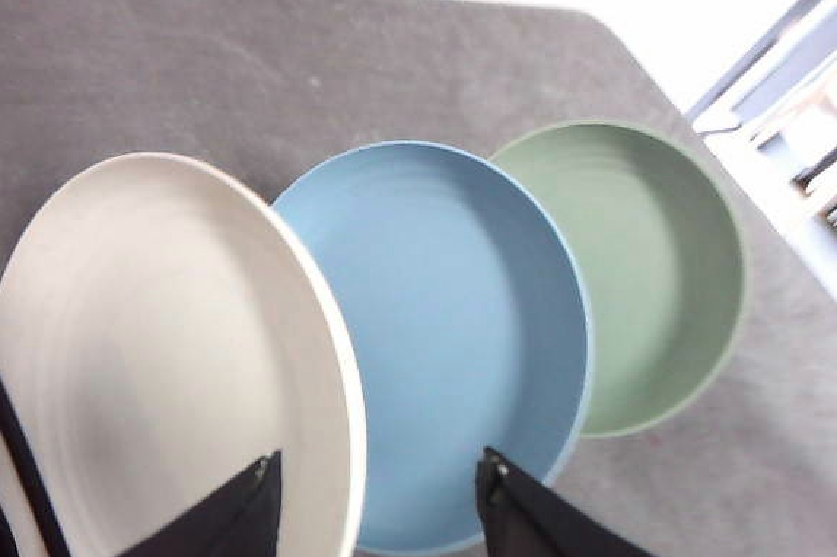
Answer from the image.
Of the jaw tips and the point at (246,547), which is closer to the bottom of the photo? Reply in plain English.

The point at (246,547) is closer to the bottom edge than the jaw tips.

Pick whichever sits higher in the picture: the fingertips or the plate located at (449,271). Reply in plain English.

In the picture, the plate located at (449,271) appears higher than the fingertips.

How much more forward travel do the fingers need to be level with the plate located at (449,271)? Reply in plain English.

The along-axis distance from the fingertips to the plate located at (449,271) works out to 21.1 centimetres.

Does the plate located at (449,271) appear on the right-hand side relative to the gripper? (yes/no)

Yes.

